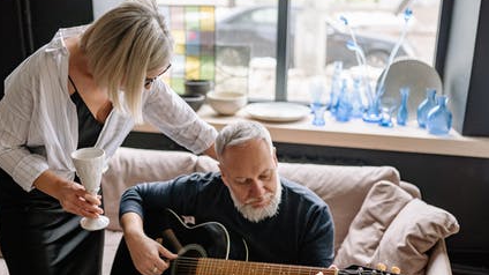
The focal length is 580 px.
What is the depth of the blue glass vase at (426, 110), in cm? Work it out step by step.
Opposite edges: (434, 89), (418, 126)
Actual size: about 20.2 cm
Size in pixels = sqrt((434 - 418)^2 + (126 - 89)^2) = 40 px
Distance from the camera = focal length * actual size / size in pixels = 580 * 20.2 / 40 = 292.9 cm
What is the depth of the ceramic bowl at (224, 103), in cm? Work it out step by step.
Opposite edges: (206, 102), (246, 102)
Actual size: about 22.1 cm
Size in pixels = 246 - 206 = 40 px
Distance from the camera = focal length * actual size / size in pixels = 580 * 22.1 / 40 = 320.4 cm
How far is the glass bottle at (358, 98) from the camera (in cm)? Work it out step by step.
Opposite edges: (357, 77), (358, 118)
Actual size: about 22.1 cm
Size in pixels = sqrt((358 - 357)^2 + (118 - 77)^2) = 41 px
Distance from the camera = focal length * actual size / size in pixels = 580 * 22.1 / 41 = 312.6 cm
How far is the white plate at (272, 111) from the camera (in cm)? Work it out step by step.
Opposite edges: (243, 111), (309, 111)
Actual size: about 36.1 cm
Size in pixels = 309 - 243 = 66 px
Distance from the camera = focal length * actual size / size in pixels = 580 * 36.1 / 66 = 317.2 cm
